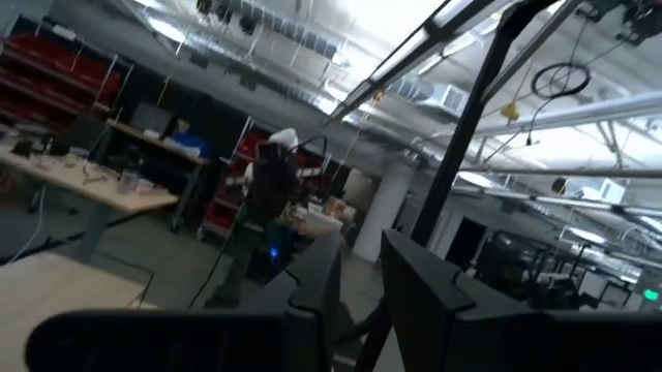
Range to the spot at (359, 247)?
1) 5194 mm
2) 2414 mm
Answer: 1)
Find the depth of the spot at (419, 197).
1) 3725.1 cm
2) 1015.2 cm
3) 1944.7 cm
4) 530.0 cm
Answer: 4)
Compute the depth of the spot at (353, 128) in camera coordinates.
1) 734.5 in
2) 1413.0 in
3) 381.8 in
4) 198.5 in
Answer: 4)
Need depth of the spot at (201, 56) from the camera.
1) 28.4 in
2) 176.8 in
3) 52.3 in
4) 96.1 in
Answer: 2)
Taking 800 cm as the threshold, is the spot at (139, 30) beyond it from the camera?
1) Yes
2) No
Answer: 2)
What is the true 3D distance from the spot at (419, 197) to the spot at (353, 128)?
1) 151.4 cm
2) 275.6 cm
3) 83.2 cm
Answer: 1)
